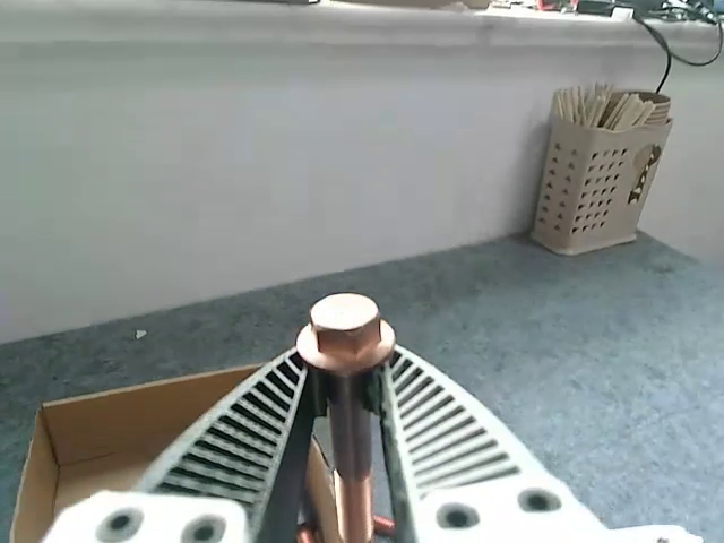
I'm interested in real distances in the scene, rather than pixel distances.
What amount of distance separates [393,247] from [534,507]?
52.9cm

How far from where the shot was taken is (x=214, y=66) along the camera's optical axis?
0.415 m

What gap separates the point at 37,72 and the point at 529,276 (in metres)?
0.510

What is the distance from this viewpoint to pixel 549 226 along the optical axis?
657mm

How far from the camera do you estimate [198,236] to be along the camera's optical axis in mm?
481

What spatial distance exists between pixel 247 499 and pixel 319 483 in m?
0.238

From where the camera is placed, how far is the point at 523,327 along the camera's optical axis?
0.507 metres

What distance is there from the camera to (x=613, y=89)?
0.624 meters

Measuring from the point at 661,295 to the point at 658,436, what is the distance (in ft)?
0.780

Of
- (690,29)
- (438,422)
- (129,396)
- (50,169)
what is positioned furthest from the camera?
(690,29)

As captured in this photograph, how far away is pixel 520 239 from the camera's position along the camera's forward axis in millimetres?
685

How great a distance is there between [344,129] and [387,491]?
0.329 metres

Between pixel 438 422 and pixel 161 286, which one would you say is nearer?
pixel 438 422

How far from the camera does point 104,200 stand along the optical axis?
0.427m

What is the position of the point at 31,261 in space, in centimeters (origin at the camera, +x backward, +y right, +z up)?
(-42.2, -27.3, 0.8)

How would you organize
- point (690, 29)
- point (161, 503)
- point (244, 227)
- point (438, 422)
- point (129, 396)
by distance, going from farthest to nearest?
point (690, 29), point (244, 227), point (129, 396), point (438, 422), point (161, 503)

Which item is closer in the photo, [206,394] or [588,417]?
[206,394]

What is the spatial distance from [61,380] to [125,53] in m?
0.257

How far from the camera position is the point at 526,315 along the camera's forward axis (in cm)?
52.8

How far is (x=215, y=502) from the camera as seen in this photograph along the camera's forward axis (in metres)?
0.075

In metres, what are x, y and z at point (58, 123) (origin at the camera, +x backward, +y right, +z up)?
(-0.385, -0.228, 0.111)

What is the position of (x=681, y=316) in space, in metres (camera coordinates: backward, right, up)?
(-0.543, 0.339, -0.047)

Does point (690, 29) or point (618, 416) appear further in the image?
point (690, 29)
